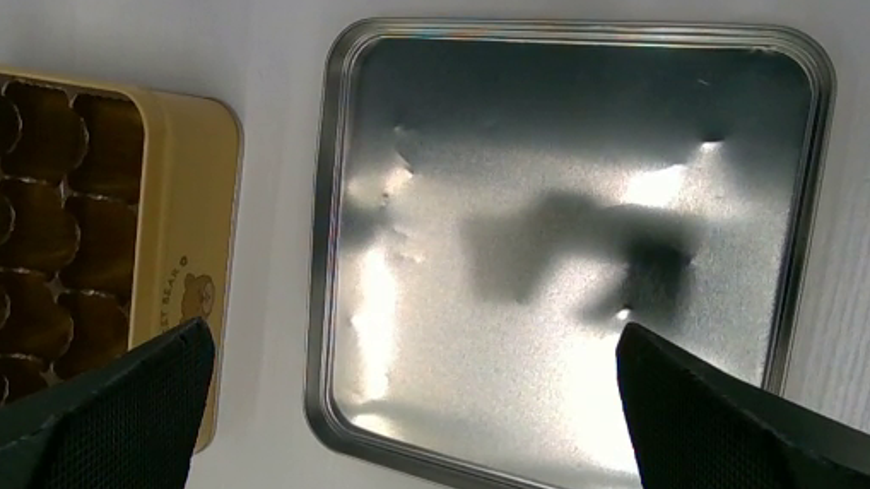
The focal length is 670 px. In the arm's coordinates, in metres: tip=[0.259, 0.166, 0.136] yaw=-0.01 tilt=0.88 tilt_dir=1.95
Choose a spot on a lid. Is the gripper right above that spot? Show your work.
Lid: pixel (559, 241)
Going straight down, the gripper lands at: (549, 282)
Offset right in the picture ≈ 0.004 m
Offset up in the picture ≈ 0.016 m
Picture right, in the arm's axes = (cos(yaw), sin(yaw)) = (cos(-0.01), sin(-0.01)) = (1.000, -0.010)
Picture up, in the arm's axes = (-sin(yaw), cos(yaw)) = (0.010, 1.000)
Move = offset right × picture right + offset up × picture up = 0.004 × (1.000, -0.010) + 0.016 × (0.010, 1.000) = (0.004, 0.016) m
Goal = tip + move = (0.259, 0.166) + (0.004, 0.016) = (0.263, 0.182) m
Length of the move = √(0.004² + 0.016²) = 0.016 m
Lined up (within 0.02 m)? 0.016 < 0.02, so yes
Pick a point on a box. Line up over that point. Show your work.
Box: pixel (183, 190)
Going straight down, the gripper lands at: (549, 282)
Offset right in the picture ≈ -0.146 m
Offset up in the picture ≈ 0.035 m
Picture right, in the arm's axes = (cos(yaw), sin(yaw)) = (cos(-0.01), sin(-0.01)) = (1.000, -0.010)
Picture up, in the arm's axes = (-sin(yaw), cos(yaw)) = (0.010, 1.000)
Move = offset right × picture right + offset up × picture up = -0.146 × (1.000, -0.010) + 0.035 × (0.010, 1.000) = (-0.146, 0.036) m
Goal = tip + move = (0.259, 0.166) + (-0.146, 0.036) = (0.113, 0.202) m
Length of the move = √((-0.146)² + 0.036²) = 0.150 m
Lined up already (within 0.02 m)? 0.150 ≥ 0.02, so no
